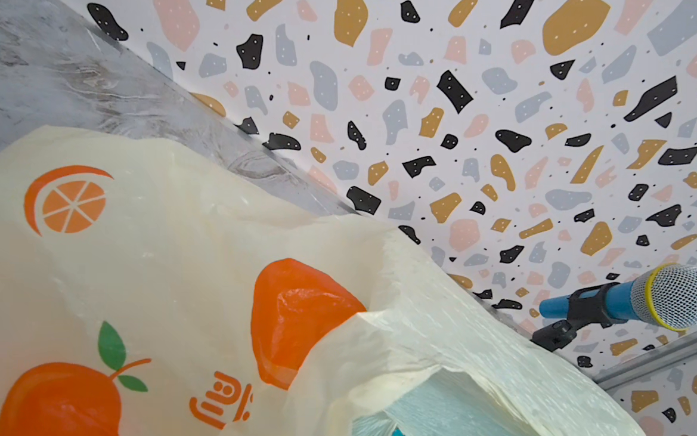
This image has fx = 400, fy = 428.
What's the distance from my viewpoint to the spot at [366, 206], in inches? approximately 25.6 inches
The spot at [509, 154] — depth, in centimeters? approximately 59.2 centimeters
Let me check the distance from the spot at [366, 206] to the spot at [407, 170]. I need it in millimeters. approximately 84 millimeters
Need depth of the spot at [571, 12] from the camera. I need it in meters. approximately 0.493 meters
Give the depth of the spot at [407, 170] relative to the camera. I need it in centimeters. approximately 61.3 centimeters
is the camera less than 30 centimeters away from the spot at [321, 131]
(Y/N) N
